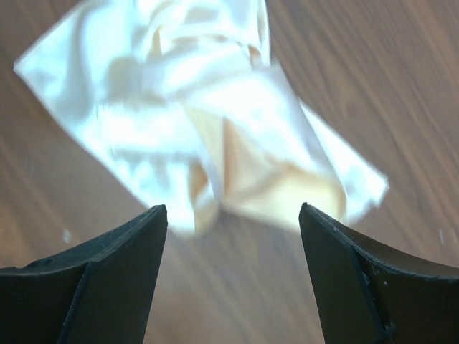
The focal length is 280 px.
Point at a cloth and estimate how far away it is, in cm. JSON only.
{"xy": [169, 89], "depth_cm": 23.0}
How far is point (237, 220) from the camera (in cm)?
29.0
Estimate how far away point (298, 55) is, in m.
0.276
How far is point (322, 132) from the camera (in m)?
0.283
